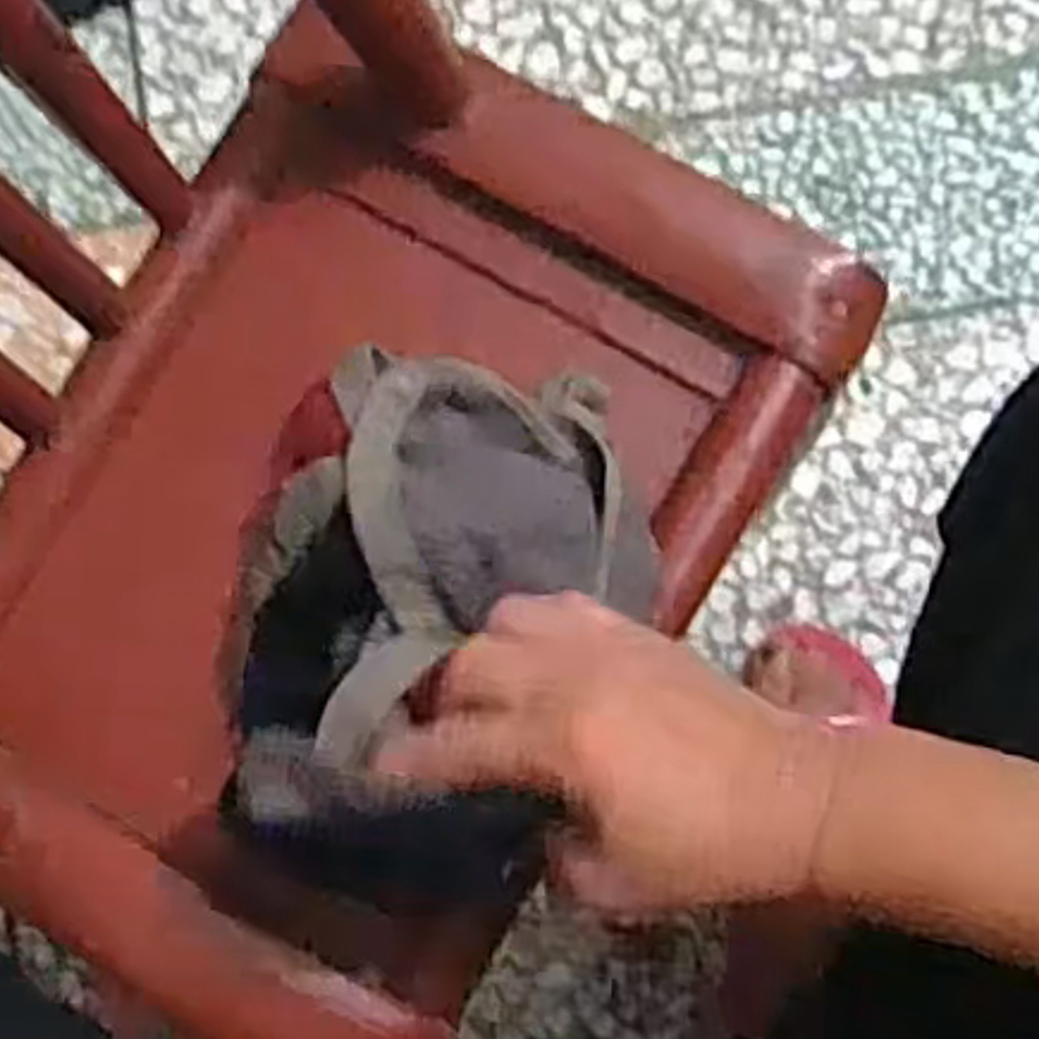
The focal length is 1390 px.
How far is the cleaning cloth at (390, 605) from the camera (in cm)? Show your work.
Edges: (436, 357), (436, 913)
Actual size ≈ 19.0 cm
Apparent size = 913 - 357 = 556 px
Depth = focal length · actual size / apparent size = 1390 · 19.0 / 556 = 47.5 cm
